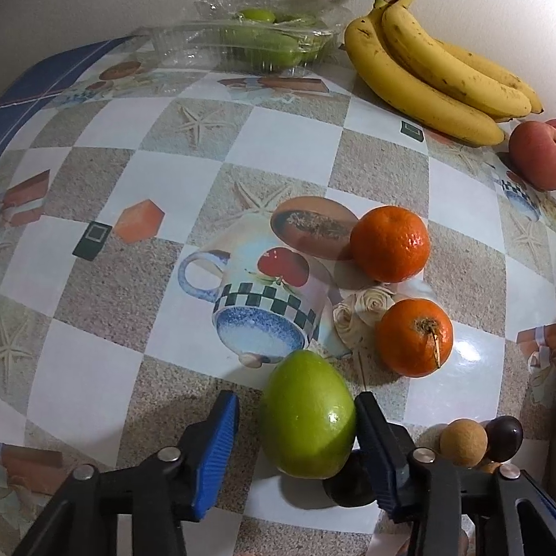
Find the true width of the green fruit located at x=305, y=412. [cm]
About 3.7 centimeters.
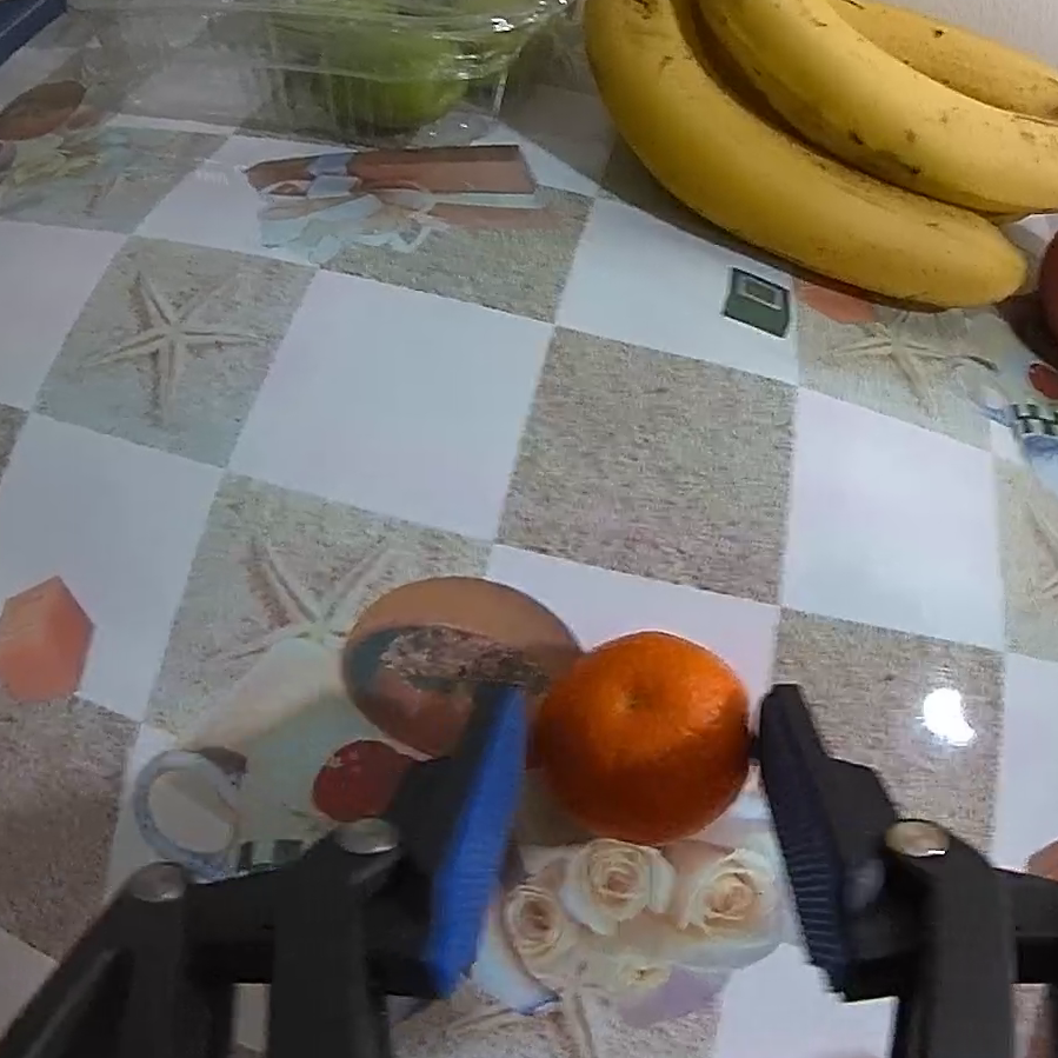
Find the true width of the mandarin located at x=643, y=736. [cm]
About 3.9 centimeters.
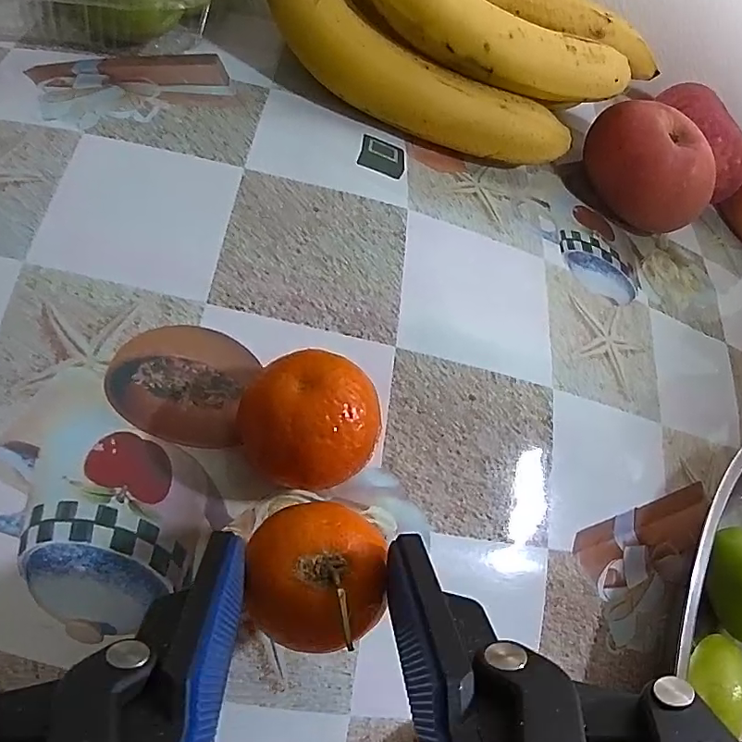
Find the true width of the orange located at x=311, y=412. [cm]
About 4.0 centimeters.
